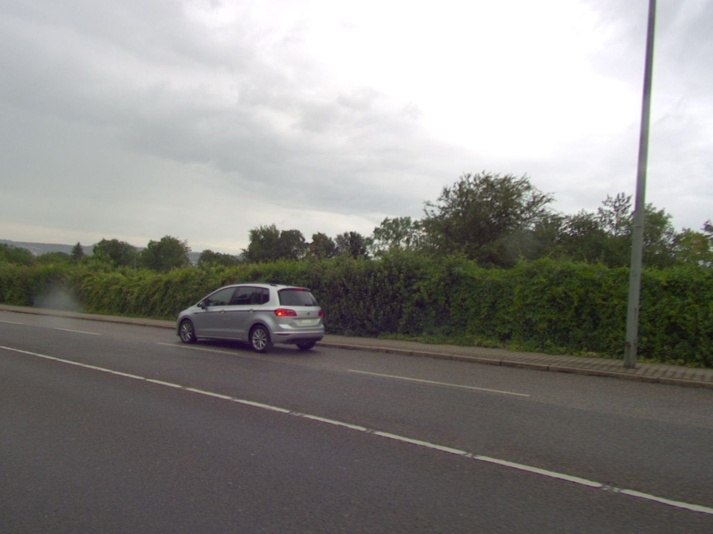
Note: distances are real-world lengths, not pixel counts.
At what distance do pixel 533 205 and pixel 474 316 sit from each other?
18.8 ft

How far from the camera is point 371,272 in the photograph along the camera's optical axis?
1564cm

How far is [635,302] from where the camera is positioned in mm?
10192

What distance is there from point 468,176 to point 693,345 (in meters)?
10.4

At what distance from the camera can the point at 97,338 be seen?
13778 mm

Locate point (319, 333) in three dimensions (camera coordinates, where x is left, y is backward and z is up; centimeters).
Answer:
(77, -1048, -134)

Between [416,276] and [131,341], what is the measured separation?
819cm

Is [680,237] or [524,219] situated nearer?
[524,219]

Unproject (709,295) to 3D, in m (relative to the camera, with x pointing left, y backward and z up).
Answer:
(-6.95, -10.90, -0.56)

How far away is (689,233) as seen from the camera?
217 ft

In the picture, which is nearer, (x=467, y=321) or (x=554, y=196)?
(x=467, y=321)

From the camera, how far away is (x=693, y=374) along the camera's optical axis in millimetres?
9693

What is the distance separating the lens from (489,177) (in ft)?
58.2

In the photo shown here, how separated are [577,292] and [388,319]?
16.6 feet

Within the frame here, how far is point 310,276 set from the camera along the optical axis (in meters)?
17.0

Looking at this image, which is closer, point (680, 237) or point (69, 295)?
point (69, 295)

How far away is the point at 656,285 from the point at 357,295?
25.2 feet

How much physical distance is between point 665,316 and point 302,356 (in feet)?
24.9

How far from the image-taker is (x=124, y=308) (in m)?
23.2

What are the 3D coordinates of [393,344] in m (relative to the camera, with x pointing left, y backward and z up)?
(-0.97, -13.75, -2.01)

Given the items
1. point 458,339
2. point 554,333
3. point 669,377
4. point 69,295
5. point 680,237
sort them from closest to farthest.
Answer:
point 669,377 < point 554,333 < point 458,339 < point 69,295 < point 680,237

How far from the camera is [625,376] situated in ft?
31.6

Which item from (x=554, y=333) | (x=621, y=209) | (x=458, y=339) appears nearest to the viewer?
(x=554, y=333)
